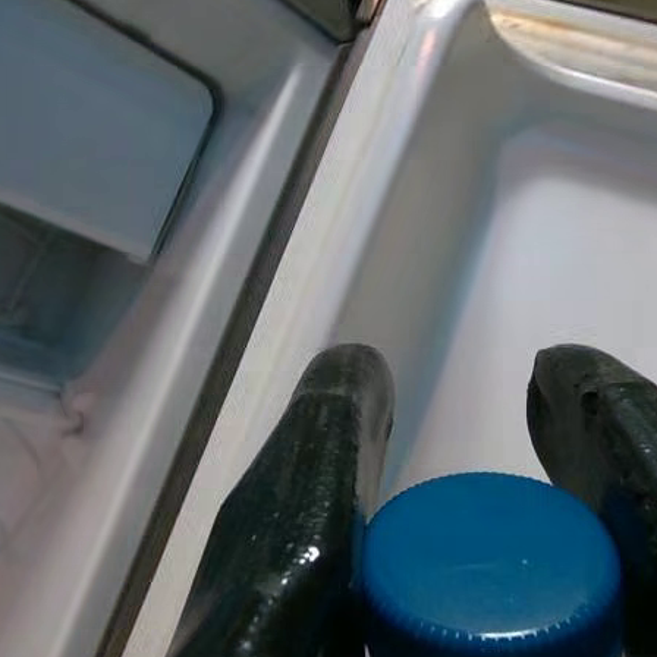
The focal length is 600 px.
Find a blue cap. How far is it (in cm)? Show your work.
Position in the image: (492, 571)
Opposite edges: (362, 574), (621, 574)
Span in pixels = 621 - 362 = 259 px
True span ≈ 2.6 cm
Depth = focal length × true span / span in pixels = 600 × 2.6 / 259 = 6.0 cm
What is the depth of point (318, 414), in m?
0.07
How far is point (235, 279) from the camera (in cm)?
26.8
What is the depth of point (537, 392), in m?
0.10
